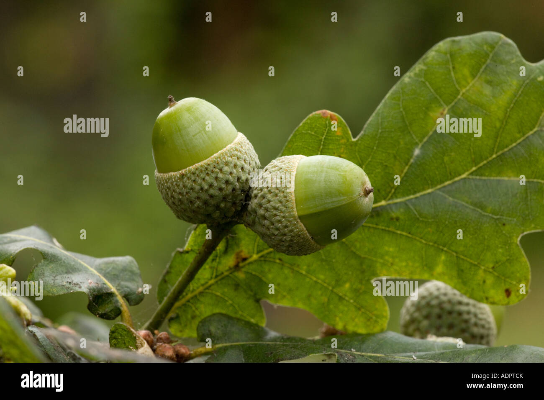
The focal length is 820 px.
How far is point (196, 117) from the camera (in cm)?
15.1
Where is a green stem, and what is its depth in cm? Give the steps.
Location: (188, 275)
Edges: (148, 329), (230, 221)
Size in pixels = √((230 - 148)² + (329 - 221)²) = 136 px
Actual size ≈ 2.7 cm
Distance from the camera = focal length · actual size / size in pixels = 820 · 2.7 / 136 = 16.3 cm
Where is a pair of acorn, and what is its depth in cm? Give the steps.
Location: (252, 202)
Edges: (152, 143), (361, 223)
Size in pixels = √((361 - 152)² + (223 - 143)²) = 224 px
Actual size ≈ 4.1 cm
Distance from the camera = focal length · actual size / size in pixels = 820 · 4.1 / 224 = 15.0 cm
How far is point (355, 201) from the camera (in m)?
0.148
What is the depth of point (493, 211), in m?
0.173
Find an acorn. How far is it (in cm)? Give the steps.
Location: (308, 203)
Edges: (241, 219), (372, 188)
Size in pixels = √((372 - 241)² + (219 - 188)²) = 135 px
Actual size ≈ 2.5 cm
Distance from the camera = focal length · actual size / size in pixels = 820 · 2.5 / 135 = 15.2 cm
